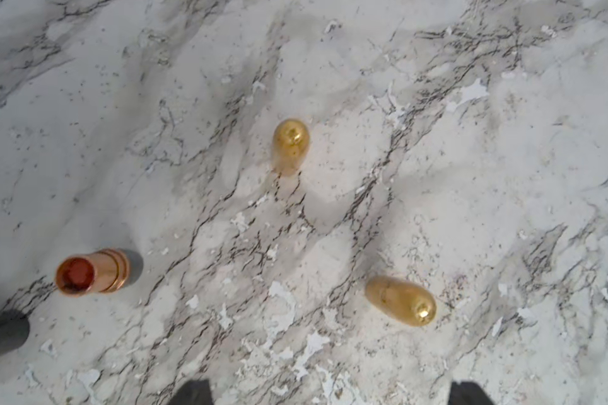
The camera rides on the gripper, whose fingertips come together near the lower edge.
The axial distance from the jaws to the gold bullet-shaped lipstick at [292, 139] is 11 cm.
